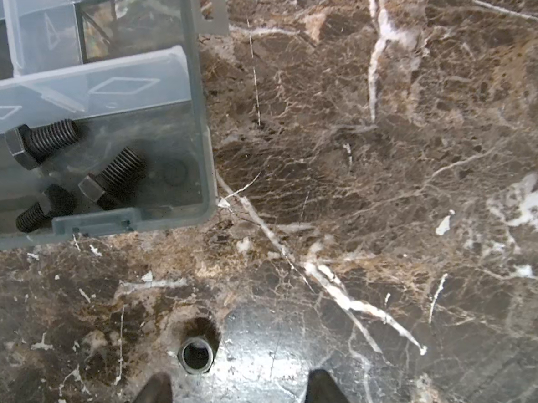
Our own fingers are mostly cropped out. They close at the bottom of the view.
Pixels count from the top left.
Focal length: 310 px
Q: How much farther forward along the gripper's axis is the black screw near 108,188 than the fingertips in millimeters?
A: 94 mm
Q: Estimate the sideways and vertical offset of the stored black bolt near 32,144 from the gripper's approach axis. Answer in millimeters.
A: left 117 mm, up 43 mm
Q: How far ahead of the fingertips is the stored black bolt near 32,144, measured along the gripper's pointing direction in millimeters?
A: 107 mm
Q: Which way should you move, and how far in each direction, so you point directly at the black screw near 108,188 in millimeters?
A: left 73 mm, up 24 mm
